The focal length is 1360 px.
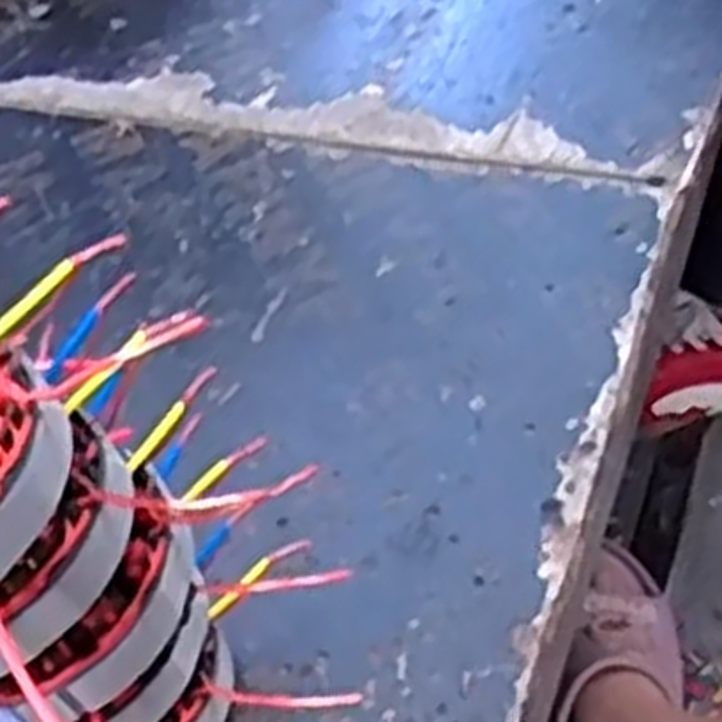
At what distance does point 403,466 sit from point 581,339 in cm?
9.0

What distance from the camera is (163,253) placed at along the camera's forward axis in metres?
0.622

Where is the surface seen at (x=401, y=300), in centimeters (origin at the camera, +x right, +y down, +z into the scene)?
(1.7, -2.5, 57.4)

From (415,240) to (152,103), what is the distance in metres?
0.176

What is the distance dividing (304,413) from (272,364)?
0.107 ft

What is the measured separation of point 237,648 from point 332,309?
16.2 cm

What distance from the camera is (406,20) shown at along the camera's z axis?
0.716m

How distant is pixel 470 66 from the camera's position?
68.0 centimetres

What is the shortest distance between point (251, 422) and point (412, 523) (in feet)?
0.281

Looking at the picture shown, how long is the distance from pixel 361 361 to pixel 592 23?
247mm

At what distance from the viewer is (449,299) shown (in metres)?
0.569

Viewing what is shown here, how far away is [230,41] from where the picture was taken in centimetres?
72.6

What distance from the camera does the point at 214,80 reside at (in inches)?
27.57

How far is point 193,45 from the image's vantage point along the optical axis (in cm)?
72.7

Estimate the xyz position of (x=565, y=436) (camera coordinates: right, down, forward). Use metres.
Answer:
(0.077, 0.029, 0.506)

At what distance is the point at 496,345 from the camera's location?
21.50 inches

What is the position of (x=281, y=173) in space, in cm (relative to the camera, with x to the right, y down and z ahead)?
(-3.7, -8.8, 64.5)

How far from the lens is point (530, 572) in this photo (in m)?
0.470
